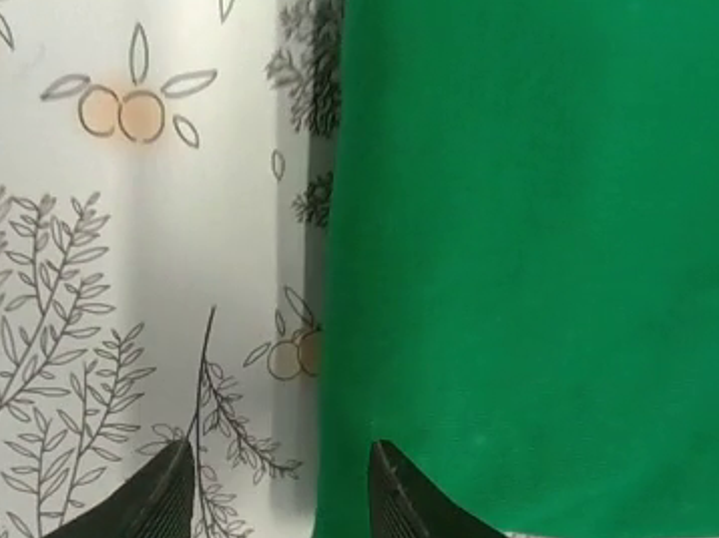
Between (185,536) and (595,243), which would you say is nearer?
(185,536)

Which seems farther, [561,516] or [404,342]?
[561,516]

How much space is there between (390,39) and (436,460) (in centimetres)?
8.3

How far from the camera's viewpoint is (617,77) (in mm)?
157

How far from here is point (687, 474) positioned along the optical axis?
187 mm

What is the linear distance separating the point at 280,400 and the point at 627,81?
3.69 inches

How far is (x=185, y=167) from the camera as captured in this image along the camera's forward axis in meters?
0.157

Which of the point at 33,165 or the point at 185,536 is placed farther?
the point at 33,165

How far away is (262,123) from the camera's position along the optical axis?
0.526ft

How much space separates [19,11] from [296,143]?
0.057m

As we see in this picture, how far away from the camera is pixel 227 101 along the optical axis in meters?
0.158

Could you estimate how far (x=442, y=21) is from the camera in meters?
0.145

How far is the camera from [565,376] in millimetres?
171

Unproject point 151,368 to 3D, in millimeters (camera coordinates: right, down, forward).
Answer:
(-44, 21, 161)

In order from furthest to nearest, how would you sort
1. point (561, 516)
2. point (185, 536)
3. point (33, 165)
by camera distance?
point (561, 516)
point (33, 165)
point (185, 536)

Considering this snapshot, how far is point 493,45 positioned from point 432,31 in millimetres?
12

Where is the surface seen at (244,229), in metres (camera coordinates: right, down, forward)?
(-0.024, -0.008, 0.162)

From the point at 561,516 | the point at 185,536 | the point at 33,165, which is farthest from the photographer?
the point at 561,516

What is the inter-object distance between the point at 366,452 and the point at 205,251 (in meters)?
0.053

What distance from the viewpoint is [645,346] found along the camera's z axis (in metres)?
0.175

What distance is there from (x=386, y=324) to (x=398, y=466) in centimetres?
3.5

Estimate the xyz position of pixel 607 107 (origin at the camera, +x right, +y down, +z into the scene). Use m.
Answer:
(0.047, -0.030, 0.159)

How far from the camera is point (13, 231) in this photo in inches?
5.88
